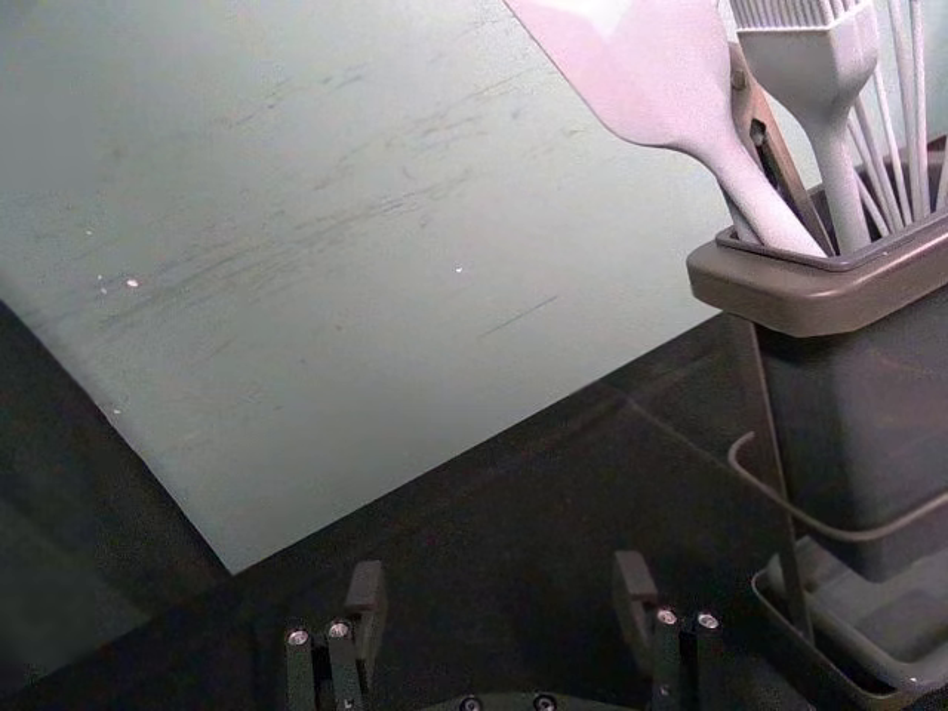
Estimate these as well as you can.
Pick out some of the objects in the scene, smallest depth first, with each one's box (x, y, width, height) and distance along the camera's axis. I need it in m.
- white basting brush: [732, 0, 148, 253]; 0.128 m
- pink silicone spatula: [505, 0, 320, 256]; 0.145 m
- black utensil holder: [687, 212, 261, 369]; 0.152 m

